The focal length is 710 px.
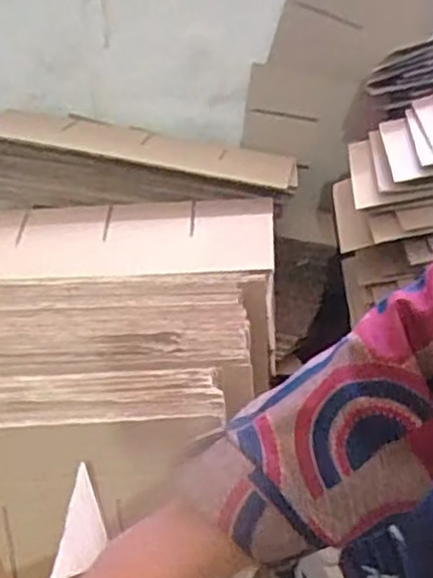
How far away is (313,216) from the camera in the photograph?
980 millimetres

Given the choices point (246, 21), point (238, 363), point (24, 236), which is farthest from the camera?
point (246, 21)

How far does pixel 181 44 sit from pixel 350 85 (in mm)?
202

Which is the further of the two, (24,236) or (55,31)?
(55,31)

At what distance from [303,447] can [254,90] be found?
0.68 metres

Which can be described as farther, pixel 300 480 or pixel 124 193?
pixel 124 193

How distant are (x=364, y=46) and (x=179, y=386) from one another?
50.8 cm

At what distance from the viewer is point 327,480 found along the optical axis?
30.9cm

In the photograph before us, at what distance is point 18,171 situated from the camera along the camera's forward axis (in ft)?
2.70

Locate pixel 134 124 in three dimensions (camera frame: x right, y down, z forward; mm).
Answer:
(-96, -192, 938)

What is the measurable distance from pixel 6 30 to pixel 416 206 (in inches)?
19.75

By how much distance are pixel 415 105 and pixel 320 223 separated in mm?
263

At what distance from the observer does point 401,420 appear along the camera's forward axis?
12.08 inches

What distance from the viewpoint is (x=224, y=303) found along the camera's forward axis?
0.66 m

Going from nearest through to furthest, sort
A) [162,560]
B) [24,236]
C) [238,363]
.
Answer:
[162,560], [238,363], [24,236]

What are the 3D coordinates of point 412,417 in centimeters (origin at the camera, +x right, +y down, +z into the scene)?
(8.8, 5.7, 30.6)

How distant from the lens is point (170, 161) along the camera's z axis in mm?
804

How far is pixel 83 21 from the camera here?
35.06 inches

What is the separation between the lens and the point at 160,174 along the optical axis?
2.644ft

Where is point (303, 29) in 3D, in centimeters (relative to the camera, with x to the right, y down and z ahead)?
(10.3, -28.4, 87.3)

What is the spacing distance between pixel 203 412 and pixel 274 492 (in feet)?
0.80

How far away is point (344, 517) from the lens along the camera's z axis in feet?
1.05
